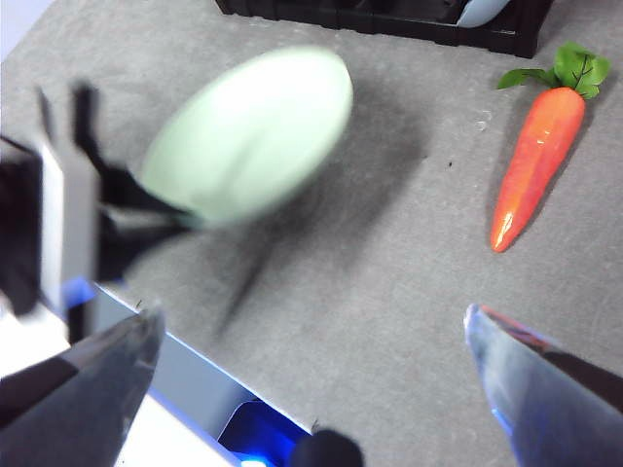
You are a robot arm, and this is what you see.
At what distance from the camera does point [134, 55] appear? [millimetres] approx. 616 mm
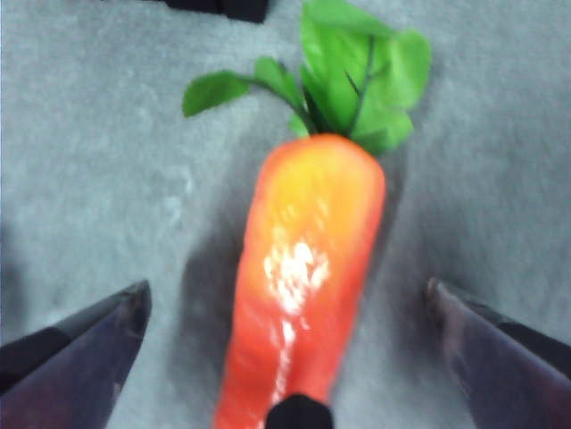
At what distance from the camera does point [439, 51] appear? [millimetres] approx. 157 mm
